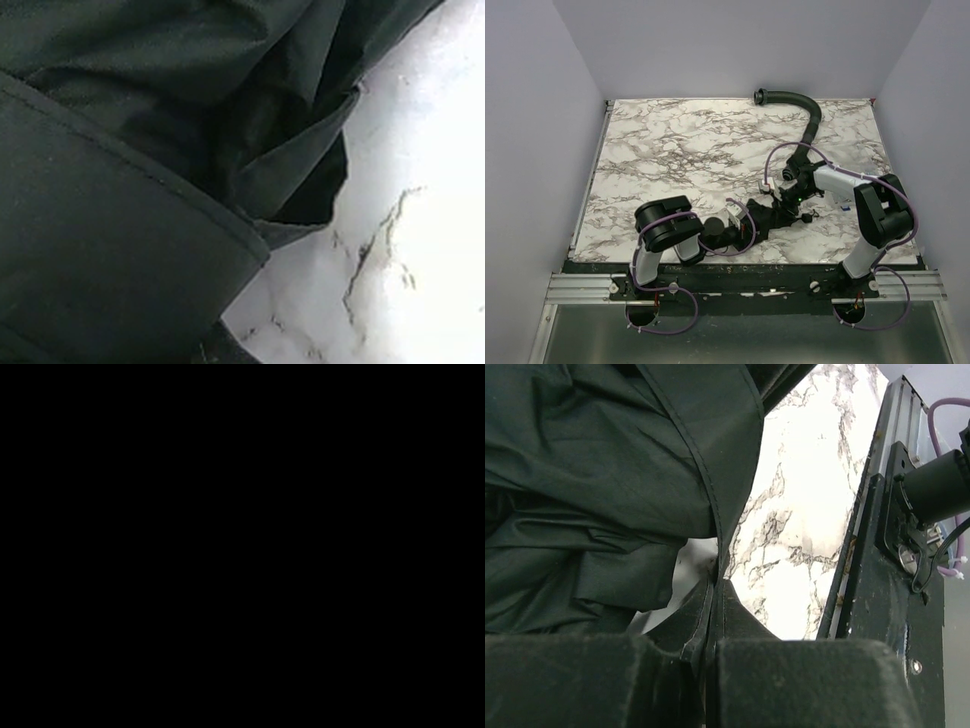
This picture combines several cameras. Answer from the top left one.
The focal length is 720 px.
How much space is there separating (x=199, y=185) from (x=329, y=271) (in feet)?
0.177

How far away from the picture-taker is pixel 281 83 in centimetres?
11.0

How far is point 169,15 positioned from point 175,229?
0.028 meters

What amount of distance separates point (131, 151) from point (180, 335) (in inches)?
1.18

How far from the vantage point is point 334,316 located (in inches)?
6.04

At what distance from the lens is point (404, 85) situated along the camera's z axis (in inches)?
5.84

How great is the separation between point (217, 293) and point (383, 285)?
55 mm

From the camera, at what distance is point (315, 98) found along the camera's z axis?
0.122 metres

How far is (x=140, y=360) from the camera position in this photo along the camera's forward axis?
0.103 metres

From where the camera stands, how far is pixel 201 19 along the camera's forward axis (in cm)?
9.7

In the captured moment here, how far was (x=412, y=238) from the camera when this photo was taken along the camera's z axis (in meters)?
0.150

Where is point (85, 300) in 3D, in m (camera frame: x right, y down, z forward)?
(-0.021, 0.016, 0.095)

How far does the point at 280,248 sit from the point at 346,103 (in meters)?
0.042

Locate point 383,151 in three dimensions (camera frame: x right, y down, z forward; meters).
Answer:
(0.027, -0.006, 0.150)

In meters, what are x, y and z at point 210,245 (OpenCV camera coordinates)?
(-0.005, 0.009, 0.101)

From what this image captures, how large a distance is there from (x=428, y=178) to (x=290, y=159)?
4.4 centimetres

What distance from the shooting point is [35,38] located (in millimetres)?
92

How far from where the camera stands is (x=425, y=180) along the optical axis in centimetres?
14.9
